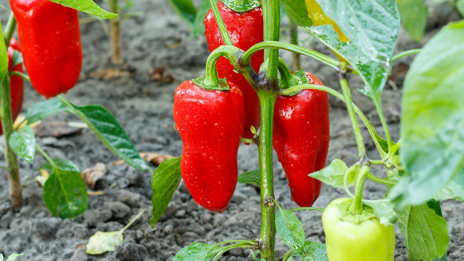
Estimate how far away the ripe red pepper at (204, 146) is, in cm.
126.5
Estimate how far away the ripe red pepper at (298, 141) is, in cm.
126.3
